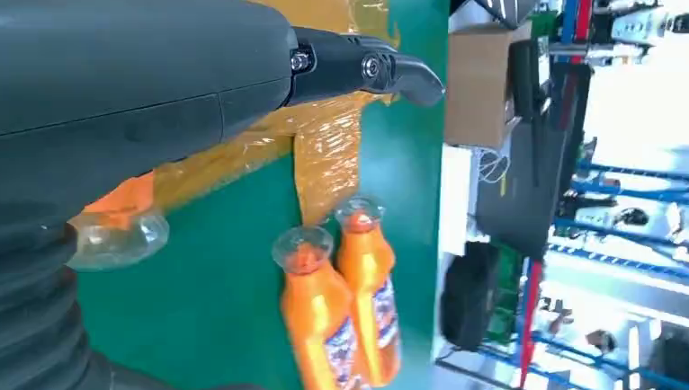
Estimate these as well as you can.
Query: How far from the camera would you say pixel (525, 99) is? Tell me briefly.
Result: The z-distance from the camera to pixel (525, 99) is 67.7 centimeters.
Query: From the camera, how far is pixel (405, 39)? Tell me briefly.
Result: The z-distance from the camera to pixel (405, 39) is 59.1 centimeters.
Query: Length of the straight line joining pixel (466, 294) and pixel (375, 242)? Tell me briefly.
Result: The distance separating pixel (466, 294) and pixel (375, 242) is roughly 61.1 centimeters.
